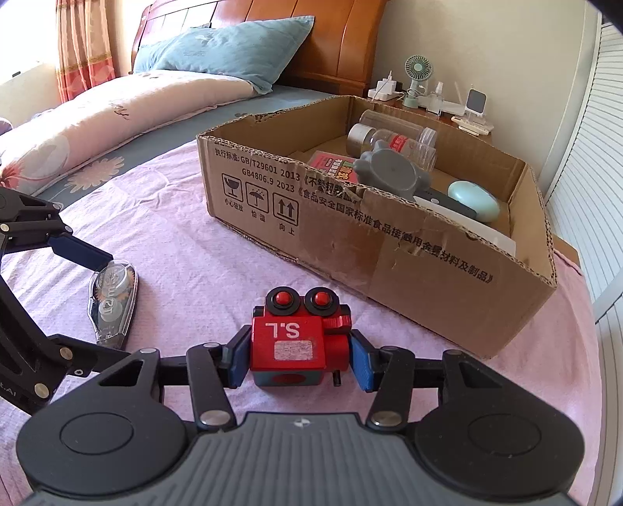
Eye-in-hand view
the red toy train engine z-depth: 12.6 centimetres
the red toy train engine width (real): 4.4 centimetres
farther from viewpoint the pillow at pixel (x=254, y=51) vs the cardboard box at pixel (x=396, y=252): the pillow
